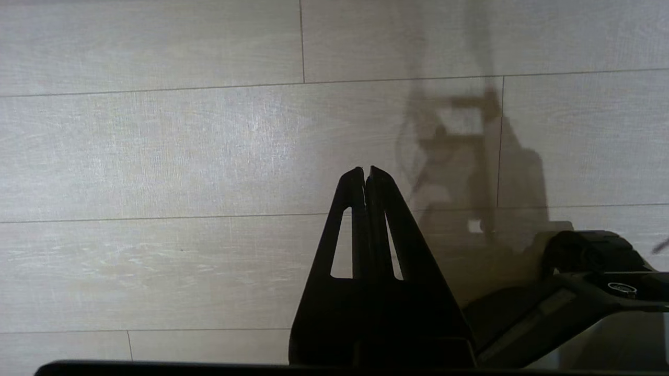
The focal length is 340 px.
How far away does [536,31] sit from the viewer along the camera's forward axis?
18.68 inches

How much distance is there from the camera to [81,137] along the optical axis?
0.53m

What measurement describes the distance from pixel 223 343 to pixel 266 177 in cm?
30.0

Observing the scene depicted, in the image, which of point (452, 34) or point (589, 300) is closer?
point (589, 300)

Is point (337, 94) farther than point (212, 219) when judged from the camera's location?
No

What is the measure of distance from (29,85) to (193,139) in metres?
0.26

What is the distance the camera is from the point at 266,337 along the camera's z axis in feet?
1.89

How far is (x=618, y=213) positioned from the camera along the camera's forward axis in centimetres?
51.8

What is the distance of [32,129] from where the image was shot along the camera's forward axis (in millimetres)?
527

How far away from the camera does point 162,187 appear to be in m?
0.54

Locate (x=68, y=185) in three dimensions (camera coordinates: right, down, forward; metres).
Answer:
(-0.429, -0.008, 0.542)

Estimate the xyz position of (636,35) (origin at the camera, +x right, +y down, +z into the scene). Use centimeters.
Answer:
(41.3, -21.4, 47.1)

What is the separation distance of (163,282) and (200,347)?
0.13 meters

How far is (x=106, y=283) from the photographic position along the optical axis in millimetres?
571

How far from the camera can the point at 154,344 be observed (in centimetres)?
58.9

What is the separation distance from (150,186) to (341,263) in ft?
1.06

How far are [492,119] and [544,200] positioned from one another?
0.492ft

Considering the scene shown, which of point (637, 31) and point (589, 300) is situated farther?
point (637, 31)

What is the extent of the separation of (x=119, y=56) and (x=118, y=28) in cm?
3.8

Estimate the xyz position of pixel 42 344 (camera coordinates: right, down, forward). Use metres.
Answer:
(-0.519, 0.272, 0.598)

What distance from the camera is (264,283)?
558mm
